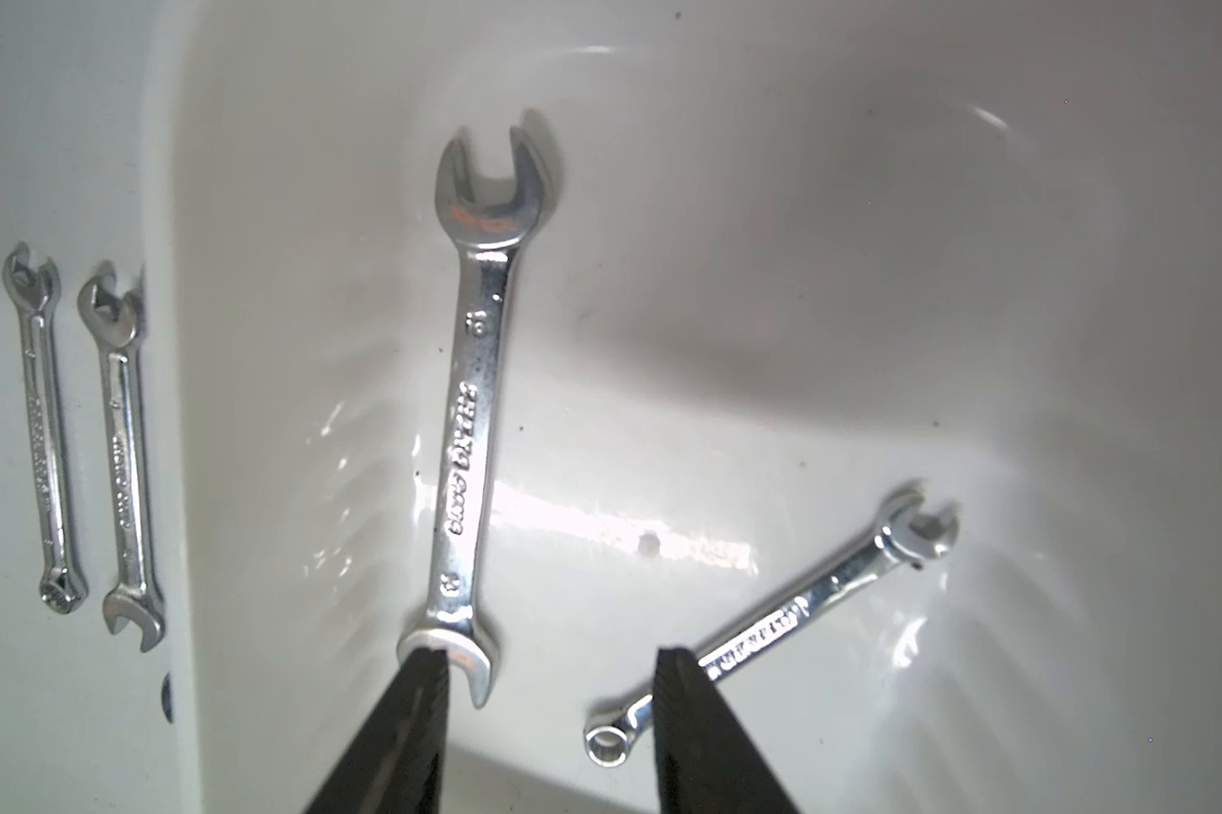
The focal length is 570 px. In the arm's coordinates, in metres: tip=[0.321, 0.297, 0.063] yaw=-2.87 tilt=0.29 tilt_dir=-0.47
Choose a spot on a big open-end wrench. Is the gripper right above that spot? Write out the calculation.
Big open-end wrench: pixel (474, 425)
Spot straight below the gripper: (584, 508)
Error right in the picture ≈ -0.029 m
Error up in the picture ≈ 0.019 m
Picture right, in the arm's axes = (cos(yaw), sin(yaw)) = (cos(-2.87), sin(-2.87)) = (-0.963, -0.268)
Picture up, in the arm's axes = (-sin(yaw), cos(yaw)) = (0.268, -0.963)
Move = error right × picture right + error up × picture up = -0.029 × (-0.963, -0.268) + 0.019 × (0.268, -0.963) = (0.033, -0.011) m
Goal = tip + move = (0.321, 0.297) + (0.033, -0.011) = (0.354, 0.286) m
Distance to move = √(0.033² + (-0.011)²) = 0.035 m
Lined up (within 0.02 m)? 0.035 ≥ 0.02, so no
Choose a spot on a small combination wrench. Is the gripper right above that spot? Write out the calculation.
Small combination wrench: pixel (769, 625)
Spot straight below the gripper: (584, 508)
Error right in the picture ≈ 0.047 m
Error up in the picture ≈ -0.025 m
Picture right, in the arm's axes = (cos(yaw), sin(yaw)) = (cos(-2.87), sin(-2.87)) = (-0.963, -0.268)
Picture up, in the arm's axes = (-sin(yaw), cos(yaw)) = (0.268, -0.963)
Move = error right × picture right + error up × picture up = 0.047 × (-0.963, -0.268) + (-0.025) × (0.268, -0.963) = (-0.052, 0.011) m
Goal = tip + move = (0.321, 0.297) + (-0.052, 0.011) = (0.269, 0.308) m
Distance to move = √((-0.052)² + 0.011²) = 0.053 m
Lined up (within 0.02 m)? 0.053 ≥ 0.02, so no
